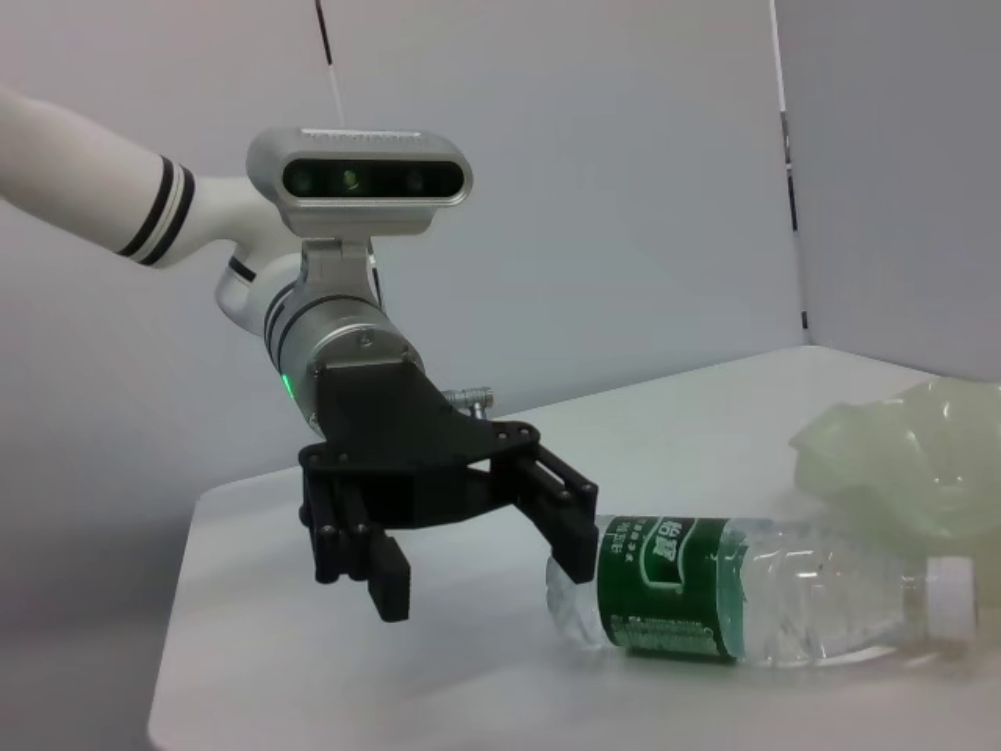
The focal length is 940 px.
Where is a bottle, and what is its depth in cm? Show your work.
Position in the image: (728, 590)
Endpoints: (759, 663), (763, 519)
Span in the image = sqrt((763 - 759)**2 + (663 - 519)**2) = 144 px
Real span ~ 6.1 cm
Distance = focal length * real span / span in the image = 940 * 6.1 / 144 = 39.8 cm
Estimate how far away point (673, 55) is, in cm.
86.8
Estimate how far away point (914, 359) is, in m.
0.80
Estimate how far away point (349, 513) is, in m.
0.32
